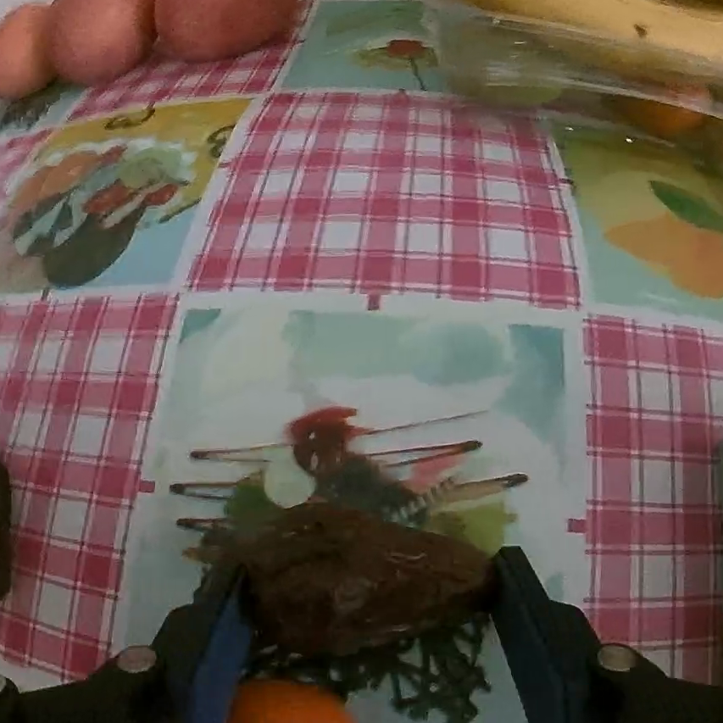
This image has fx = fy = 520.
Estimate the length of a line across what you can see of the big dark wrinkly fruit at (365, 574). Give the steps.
Actual size ≈ 3.0 cm
Opposite edges: (347, 508), (385, 642)
Size in the image = √((385 - 347)² + (642 - 508)²) = 139 px
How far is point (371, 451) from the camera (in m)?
0.13
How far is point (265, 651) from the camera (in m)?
0.12
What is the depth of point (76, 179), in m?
0.18
